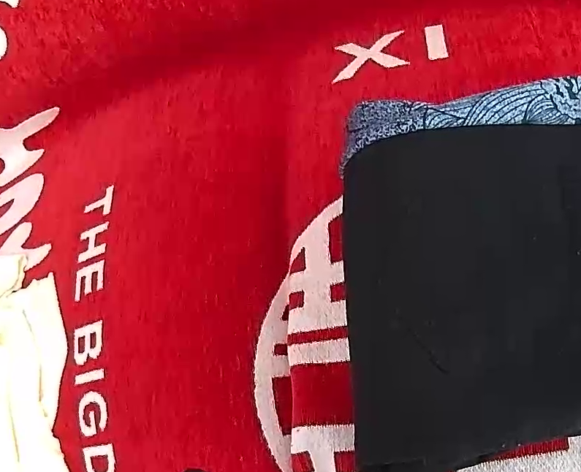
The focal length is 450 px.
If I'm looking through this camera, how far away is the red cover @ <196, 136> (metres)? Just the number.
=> 0.403
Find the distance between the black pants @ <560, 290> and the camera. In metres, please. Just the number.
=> 0.183
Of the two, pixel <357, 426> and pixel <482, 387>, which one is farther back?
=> pixel <357, 426>
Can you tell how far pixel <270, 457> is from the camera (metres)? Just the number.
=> 0.284
